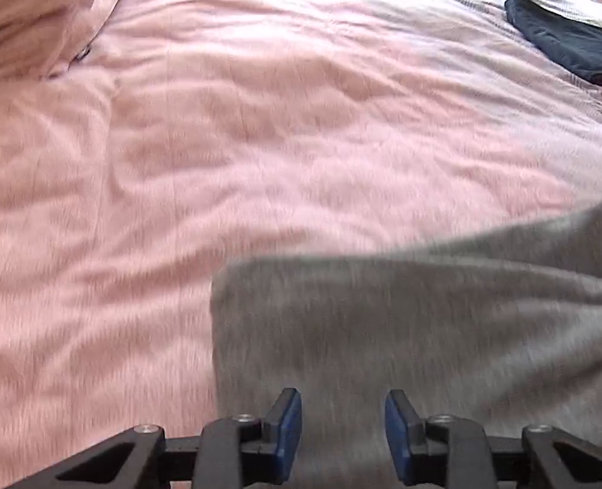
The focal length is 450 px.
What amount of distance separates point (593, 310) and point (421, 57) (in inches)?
16.24

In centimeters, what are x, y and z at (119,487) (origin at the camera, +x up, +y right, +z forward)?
(-4.2, -3.4, 6.7)

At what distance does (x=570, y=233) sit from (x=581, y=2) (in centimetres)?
99.6

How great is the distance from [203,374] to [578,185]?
336 millimetres

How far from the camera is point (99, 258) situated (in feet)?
0.99

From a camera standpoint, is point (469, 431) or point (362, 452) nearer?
point (469, 431)

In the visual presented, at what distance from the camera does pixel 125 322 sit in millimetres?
252

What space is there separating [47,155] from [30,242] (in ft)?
0.40

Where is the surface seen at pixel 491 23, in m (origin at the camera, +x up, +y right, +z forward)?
(0.389, 0.312, 0.657)

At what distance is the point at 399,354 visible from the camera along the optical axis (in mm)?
222

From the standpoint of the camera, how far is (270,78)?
18.17 inches

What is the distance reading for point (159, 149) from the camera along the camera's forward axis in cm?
38.9

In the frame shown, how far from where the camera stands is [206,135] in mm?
402

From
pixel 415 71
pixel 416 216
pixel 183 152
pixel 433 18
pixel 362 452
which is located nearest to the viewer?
pixel 362 452

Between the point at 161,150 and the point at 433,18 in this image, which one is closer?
the point at 161,150

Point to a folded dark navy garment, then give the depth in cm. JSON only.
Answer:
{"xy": [598, 50], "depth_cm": 59.6}

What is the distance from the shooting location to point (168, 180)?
0.36 m

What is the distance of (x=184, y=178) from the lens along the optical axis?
36.1 centimetres
